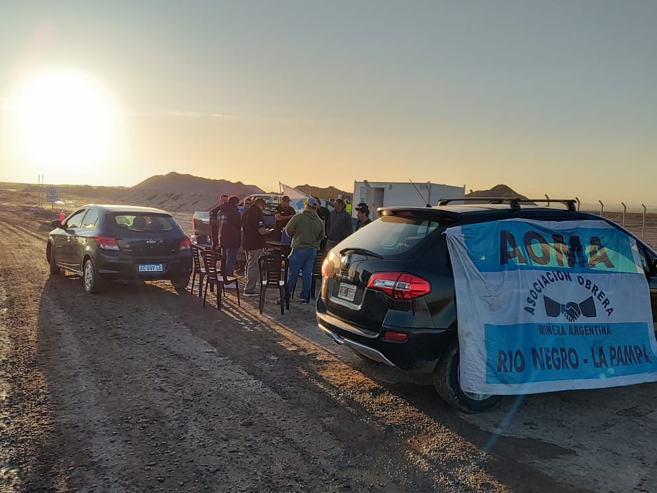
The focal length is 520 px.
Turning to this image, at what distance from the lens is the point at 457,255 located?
4.62 m

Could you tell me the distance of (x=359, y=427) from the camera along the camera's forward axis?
4305mm

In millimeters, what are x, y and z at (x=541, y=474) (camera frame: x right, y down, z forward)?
(1505, 1610, 3660)

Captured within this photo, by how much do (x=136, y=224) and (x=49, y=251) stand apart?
3.11 m

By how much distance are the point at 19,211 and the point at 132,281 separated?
3165 cm

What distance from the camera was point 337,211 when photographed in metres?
10.7

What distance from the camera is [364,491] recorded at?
11.0 ft

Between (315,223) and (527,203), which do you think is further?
(315,223)

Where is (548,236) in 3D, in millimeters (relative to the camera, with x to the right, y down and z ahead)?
(2158, -98, 5033)

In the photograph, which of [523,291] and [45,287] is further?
[45,287]

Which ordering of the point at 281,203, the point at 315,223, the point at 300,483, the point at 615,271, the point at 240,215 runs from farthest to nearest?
the point at 281,203, the point at 240,215, the point at 315,223, the point at 615,271, the point at 300,483

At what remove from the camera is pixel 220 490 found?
3.33 metres

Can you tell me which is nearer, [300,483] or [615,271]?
[300,483]

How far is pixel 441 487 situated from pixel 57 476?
2.50m

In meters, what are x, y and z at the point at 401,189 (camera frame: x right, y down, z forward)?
(3.24, -2.54, 23.06)

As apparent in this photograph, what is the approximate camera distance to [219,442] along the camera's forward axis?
397 centimetres

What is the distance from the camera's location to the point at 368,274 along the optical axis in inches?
189

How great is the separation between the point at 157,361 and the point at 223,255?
4678 mm

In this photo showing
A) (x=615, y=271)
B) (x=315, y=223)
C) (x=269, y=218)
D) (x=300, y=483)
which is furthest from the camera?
(x=269, y=218)

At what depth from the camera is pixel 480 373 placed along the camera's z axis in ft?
14.7

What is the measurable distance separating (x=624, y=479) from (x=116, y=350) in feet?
17.4

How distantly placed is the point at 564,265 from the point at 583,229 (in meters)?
0.55

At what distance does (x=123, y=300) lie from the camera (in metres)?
9.15
